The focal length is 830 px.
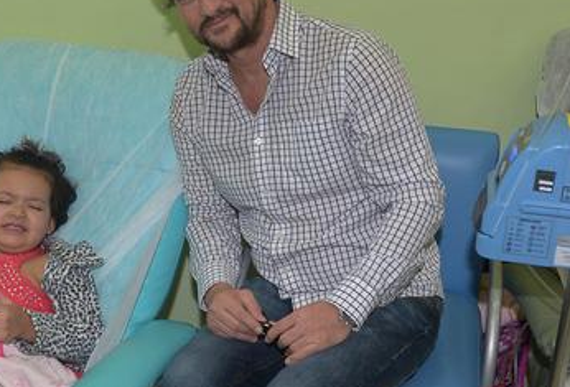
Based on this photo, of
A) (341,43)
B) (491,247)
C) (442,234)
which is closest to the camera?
(491,247)

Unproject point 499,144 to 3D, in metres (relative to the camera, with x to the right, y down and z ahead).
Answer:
(0.54, -0.12, 2.11)

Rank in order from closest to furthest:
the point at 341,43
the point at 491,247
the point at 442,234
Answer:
the point at 491,247, the point at 341,43, the point at 442,234

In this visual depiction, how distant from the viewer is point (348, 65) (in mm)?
1578

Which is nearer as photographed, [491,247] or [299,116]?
[491,247]

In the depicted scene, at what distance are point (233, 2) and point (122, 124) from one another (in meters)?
0.45

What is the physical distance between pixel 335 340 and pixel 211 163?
45 cm

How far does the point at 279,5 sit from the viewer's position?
1.63 meters

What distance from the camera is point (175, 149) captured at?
5.88 feet

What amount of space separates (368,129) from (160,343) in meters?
0.56

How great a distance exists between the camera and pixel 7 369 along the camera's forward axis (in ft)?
5.03

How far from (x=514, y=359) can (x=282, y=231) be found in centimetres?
73

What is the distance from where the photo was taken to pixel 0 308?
154 cm

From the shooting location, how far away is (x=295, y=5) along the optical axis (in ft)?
6.74

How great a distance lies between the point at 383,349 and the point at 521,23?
0.95 m

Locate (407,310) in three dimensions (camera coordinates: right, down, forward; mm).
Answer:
(242, 233, 1648)

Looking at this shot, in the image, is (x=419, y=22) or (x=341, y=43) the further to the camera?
(x=419, y=22)

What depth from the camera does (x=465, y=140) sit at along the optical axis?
1939 millimetres

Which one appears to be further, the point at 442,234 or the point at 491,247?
the point at 442,234

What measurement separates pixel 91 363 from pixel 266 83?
0.66 metres

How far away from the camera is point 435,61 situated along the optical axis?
2.10 meters

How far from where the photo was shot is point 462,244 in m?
1.96

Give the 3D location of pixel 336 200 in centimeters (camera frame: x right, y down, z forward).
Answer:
(10, 1, 166)
